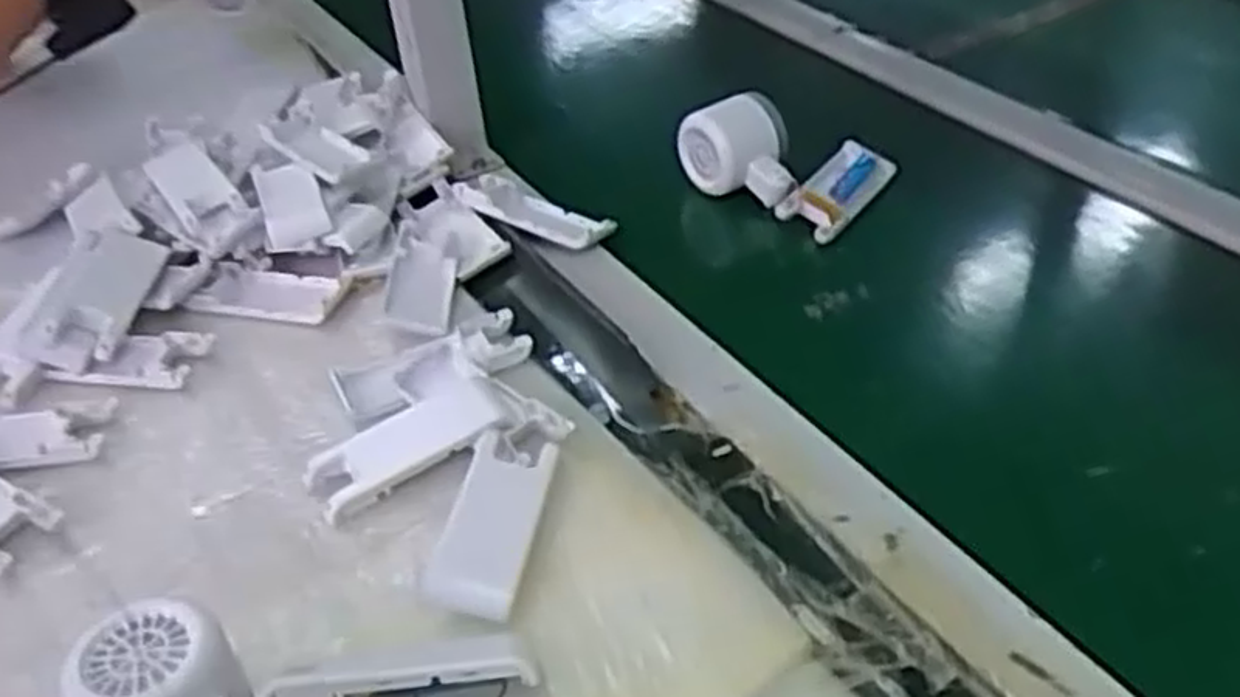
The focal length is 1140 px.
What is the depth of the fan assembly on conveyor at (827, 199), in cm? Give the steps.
Endpoints: (682, 119), (864, 208)
Real size ≈ 13.3 cm
Size in the image = √((864 − 682)² + (208 − 119)²) = 203 px
Distance = focal length × real size / size in the image = 1140 × 13.3 / 203 = 74.7 cm
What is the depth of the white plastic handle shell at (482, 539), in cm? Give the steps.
Endpoints: (502, 435), (446, 607)
Real size ≈ 8.2 cm
Size in the image = √((502 − 446)² + (607 − 435)²) = 181 px
Distance = focal length × real size / size in the image = 1140 × 8.2 / 181 = 51.6 cm
